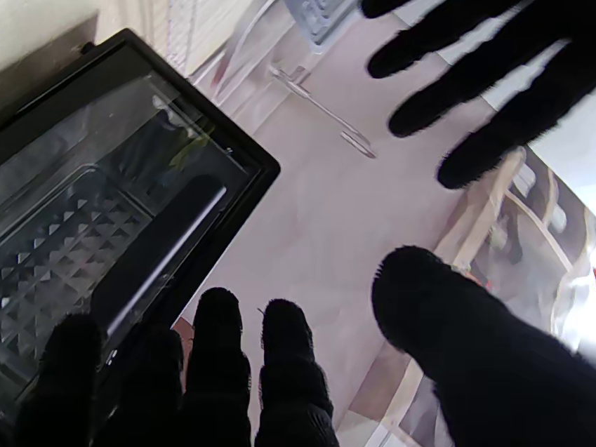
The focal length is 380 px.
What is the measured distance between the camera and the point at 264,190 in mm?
312

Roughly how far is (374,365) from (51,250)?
652 mm

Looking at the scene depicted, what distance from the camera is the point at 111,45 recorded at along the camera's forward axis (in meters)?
0.275

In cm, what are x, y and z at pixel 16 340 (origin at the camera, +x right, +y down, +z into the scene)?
(-15.9, 6.7, 19.3)

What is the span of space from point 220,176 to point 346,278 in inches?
19.87

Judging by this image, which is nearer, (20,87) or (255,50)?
(20,87)

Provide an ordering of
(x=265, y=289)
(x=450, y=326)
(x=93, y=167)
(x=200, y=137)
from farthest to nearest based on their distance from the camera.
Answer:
(x=265, y=289) > (x=200, y=137) > (x=93, y=167) > (x=450, y=326)

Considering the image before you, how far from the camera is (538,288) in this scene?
0.950 metres

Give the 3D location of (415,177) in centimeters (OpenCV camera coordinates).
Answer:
(24.8, -10.0, 89.4)

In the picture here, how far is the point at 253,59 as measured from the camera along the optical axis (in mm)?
766

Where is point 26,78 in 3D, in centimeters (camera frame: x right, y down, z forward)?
(-20.0, -10.8, 25.0)

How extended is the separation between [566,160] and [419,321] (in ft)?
4.588

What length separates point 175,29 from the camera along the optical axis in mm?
434

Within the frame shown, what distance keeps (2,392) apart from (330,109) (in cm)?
76.6

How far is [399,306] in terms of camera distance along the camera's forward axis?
0.280ft

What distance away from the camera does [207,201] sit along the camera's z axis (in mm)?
280

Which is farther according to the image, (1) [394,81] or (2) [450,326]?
(1) [394,81]

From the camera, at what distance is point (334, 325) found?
28.56 inches

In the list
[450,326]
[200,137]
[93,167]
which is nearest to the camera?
[450,326]

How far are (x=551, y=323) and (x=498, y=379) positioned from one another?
3.391 feet

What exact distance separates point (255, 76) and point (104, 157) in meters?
0.576

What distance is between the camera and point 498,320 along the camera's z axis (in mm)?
74

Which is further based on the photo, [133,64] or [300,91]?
[300,91]
